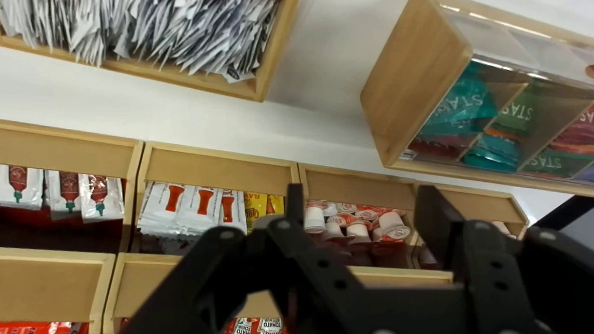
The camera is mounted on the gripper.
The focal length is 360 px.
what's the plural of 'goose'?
geese
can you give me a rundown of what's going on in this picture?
it's a view past a dark gripper toward light wooden bins filled with small packets and little cups. a white surface runs across the middle, with a bin of white packets on it at the top left. on the right there's a wooden box with a clear front holding teal, green and reddish packets.
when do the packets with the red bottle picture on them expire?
can't tell from the photo
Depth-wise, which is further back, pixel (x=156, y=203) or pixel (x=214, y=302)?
pixel (x=156, y=203)
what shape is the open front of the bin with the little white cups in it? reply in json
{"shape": "rectangle"}
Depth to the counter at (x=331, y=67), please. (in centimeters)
32.3 centimeters
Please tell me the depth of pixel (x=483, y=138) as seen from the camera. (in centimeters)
30.3 centimeters
